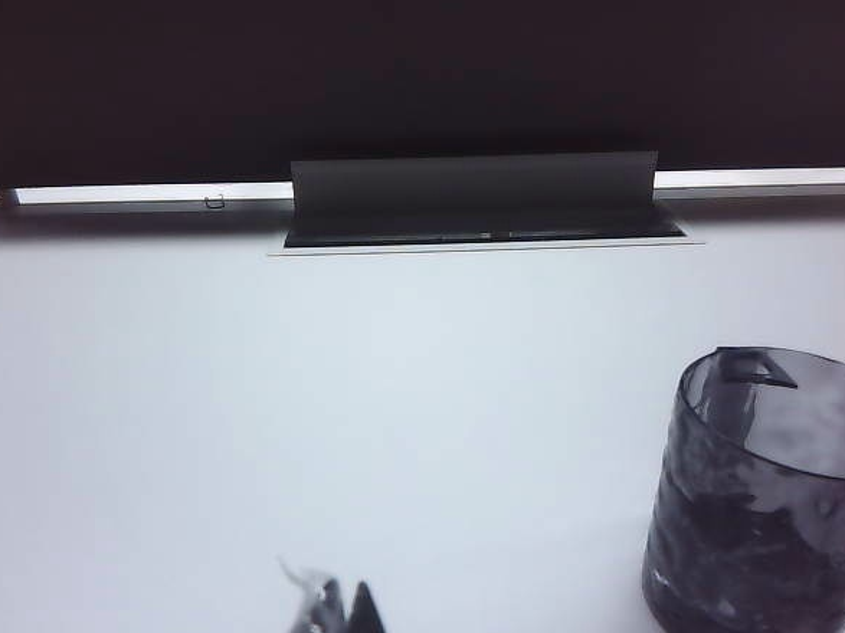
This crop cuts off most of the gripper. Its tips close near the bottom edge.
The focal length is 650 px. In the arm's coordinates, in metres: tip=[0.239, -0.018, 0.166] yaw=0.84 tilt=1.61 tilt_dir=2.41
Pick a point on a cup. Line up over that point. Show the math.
Cup: at (752, 511)
Spot straight below the gripper: below the image
Offset right in the image: about 0.113 m
Offset up in the image: about 0.094 m
Image right, in the arm's axes = (cos(yaw), sin(yaw)) = (cos(0.84), sin(0.84)) = (0.667, 0.745)
Image up, in the arm's axes = (-sin(yaw), cos(yaw)) = (-0.745, 0.667)
Move = offset right * image right + offset up * image up = 0.113 * (0.667, 0.745) + 0.094 * (-0.745, 0.667) = (0.005, 0.147) m
Goal = tip + move = (0.239, -0.018) + (0.005, 0.147) = (0.244, 0.129) m
Length of the move = sqrt(0.005^2 + 0.147^2) = 0.147 m
Lined up to begin with (within 0.02 m)? 0.147 >= 0.02, so no
